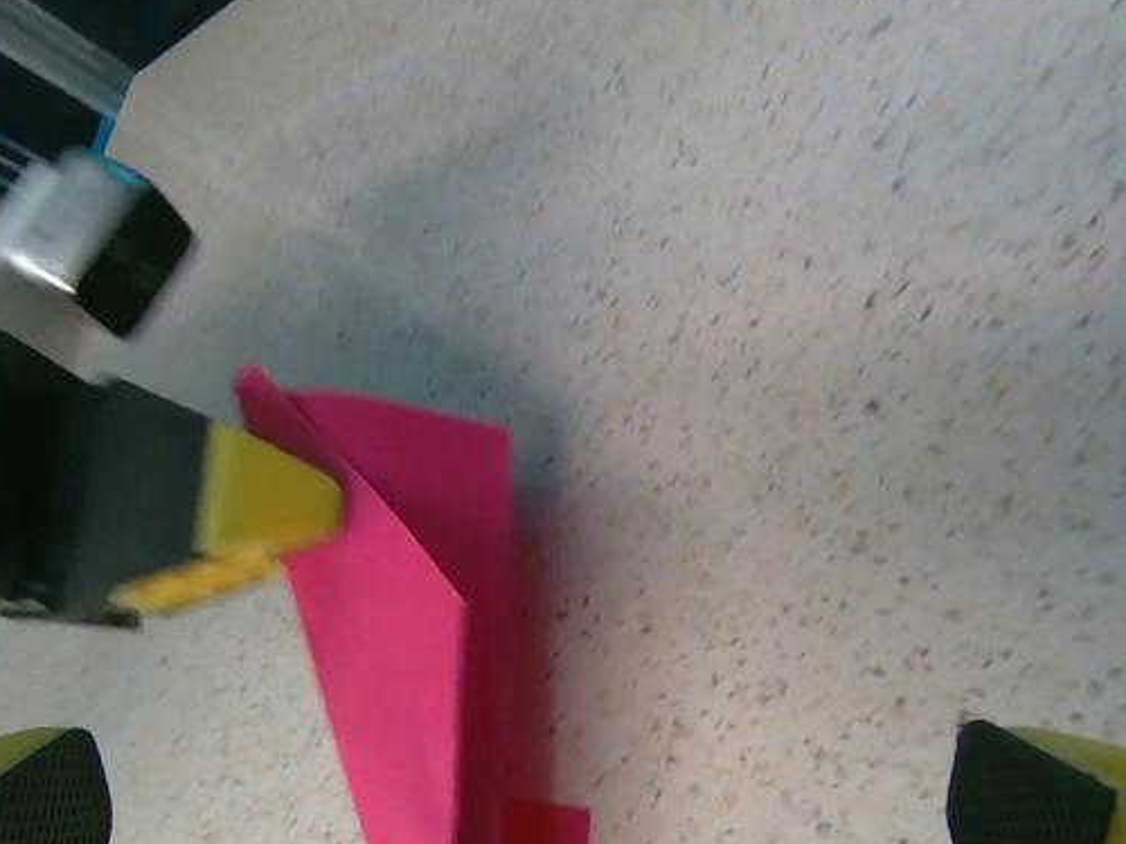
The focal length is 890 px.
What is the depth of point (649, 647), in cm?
25.1
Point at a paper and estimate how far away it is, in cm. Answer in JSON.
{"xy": [410, 615], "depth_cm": 22.9}
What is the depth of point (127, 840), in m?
0.385
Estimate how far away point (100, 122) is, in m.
0.866
